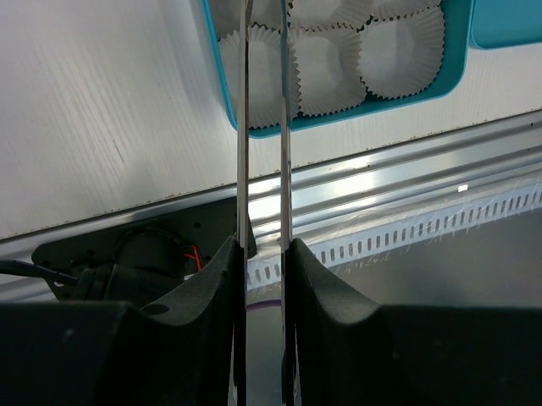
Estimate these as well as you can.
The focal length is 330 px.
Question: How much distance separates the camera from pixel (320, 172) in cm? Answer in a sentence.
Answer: The camera is 32.9 cm from pixel (320, 172).

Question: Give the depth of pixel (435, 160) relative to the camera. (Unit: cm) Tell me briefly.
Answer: Roughly 35.2 cm.

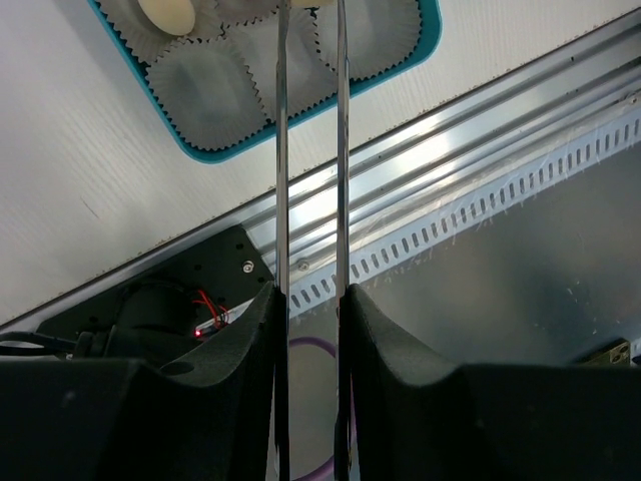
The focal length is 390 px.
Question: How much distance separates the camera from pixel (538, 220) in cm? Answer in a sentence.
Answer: The camera is 42.1 cm from pixel (538, 220).

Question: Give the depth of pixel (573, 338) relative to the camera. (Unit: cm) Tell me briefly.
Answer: Roughly 53.8 cm.

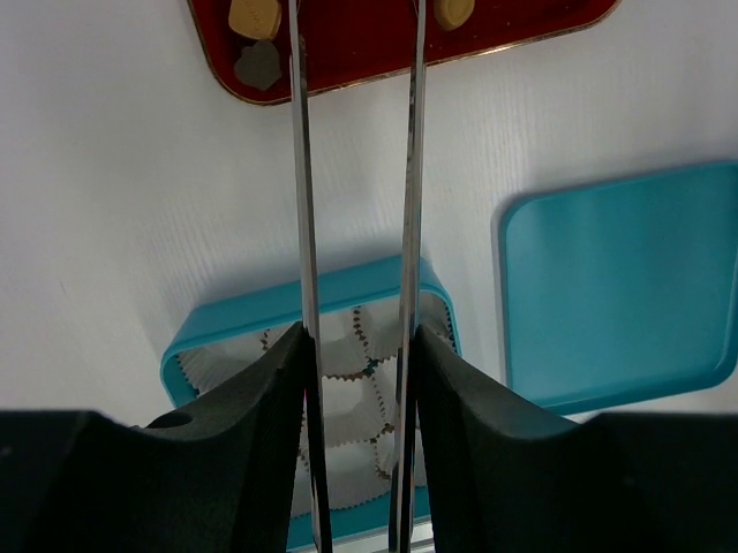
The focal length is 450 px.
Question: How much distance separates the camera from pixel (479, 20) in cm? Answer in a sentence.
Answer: The camera is 26.3 cm from pixel (479, 20).

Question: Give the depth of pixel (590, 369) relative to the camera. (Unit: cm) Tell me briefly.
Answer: Roughly 36.4 cm.

